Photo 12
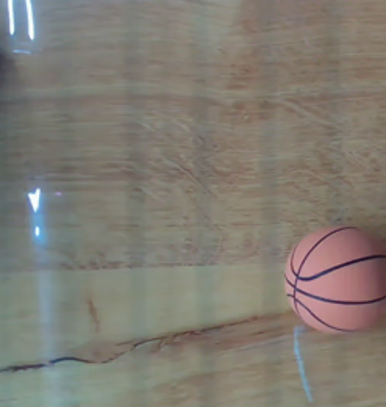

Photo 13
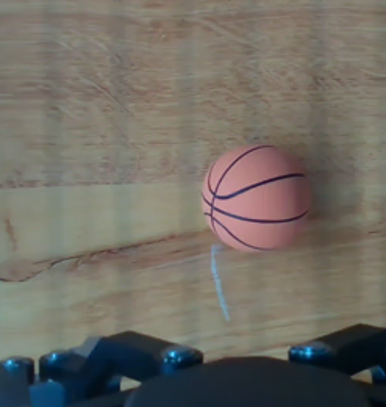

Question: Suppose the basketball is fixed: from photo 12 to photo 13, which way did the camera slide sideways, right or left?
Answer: right

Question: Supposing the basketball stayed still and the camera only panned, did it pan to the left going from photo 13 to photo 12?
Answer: yes

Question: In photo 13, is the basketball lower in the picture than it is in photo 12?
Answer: no

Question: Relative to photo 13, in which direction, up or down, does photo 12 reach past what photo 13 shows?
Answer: up

